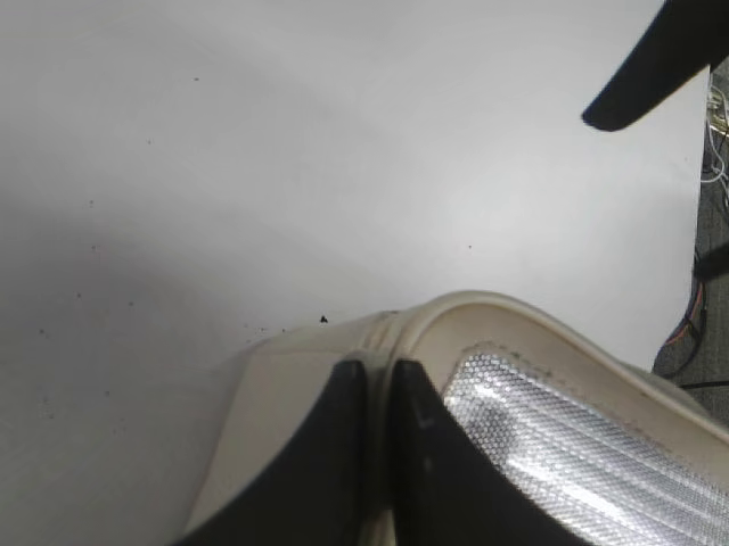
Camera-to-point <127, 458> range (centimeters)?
22.0 centimetres
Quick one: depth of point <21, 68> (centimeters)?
23.6 centimetres
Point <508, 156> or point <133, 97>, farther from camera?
Point <508, 156>
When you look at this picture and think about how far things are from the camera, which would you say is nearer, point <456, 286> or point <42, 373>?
Point <42, 373>
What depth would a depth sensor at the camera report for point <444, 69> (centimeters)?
31.9 centimetres
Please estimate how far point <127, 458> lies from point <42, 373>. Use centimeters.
4.6 centimetres
